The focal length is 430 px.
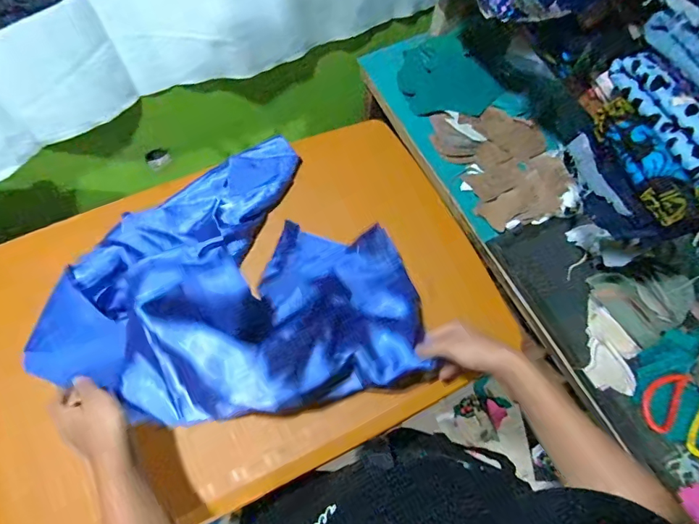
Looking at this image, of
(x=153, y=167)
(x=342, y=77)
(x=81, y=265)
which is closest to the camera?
(x=81, y=265)

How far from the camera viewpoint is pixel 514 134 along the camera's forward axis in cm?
90.4

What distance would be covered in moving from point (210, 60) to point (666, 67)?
0.77 meters

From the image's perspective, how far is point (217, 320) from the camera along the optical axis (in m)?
0.46

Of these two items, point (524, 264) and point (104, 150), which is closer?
point (524, 264)

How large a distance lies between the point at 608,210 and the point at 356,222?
414 millimetres

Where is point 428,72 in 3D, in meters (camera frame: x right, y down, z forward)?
(0.171, -0.411, 0.941)

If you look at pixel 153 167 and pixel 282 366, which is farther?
pixel 153 167

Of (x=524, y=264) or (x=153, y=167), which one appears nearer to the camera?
(x=524, y=264)

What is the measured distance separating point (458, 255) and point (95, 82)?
739 mm

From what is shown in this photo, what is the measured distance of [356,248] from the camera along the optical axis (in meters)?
0.63

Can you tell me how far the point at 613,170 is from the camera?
55.9 centimetres

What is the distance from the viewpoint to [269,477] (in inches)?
21.32

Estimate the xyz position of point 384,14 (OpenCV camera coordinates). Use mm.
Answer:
(80, -574, 1004)

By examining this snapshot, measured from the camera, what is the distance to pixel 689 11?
0.47 m

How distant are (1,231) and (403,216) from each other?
91.1 centimetres

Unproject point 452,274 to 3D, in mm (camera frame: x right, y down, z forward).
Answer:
(186, 23, 784)

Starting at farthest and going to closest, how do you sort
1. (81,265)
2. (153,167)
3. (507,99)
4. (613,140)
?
(153,167), (507,99), (81,265), (613,140)

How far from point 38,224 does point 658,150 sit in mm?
1196

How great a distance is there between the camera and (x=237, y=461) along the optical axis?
0.54 m

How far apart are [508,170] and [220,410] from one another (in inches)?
27.02

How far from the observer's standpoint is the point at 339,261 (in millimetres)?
612

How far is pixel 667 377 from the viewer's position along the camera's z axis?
0.70 meters
